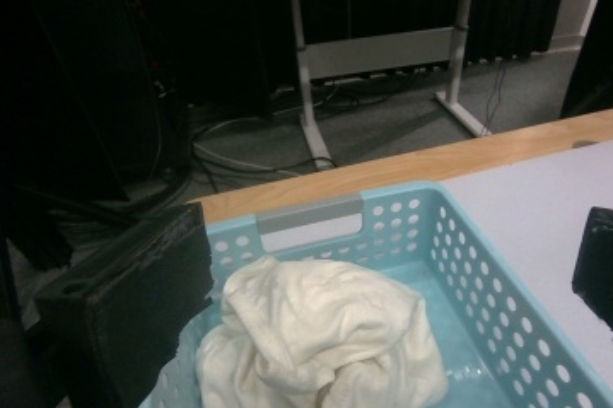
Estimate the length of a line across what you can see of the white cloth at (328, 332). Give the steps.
Real size ≈ 15.2 cm
Endpoints: (210, 332), (431, 332)
Size in the image = 431 - 210 = 221 px
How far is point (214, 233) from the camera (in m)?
0.262
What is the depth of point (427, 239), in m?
0.323
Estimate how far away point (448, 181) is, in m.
0.434
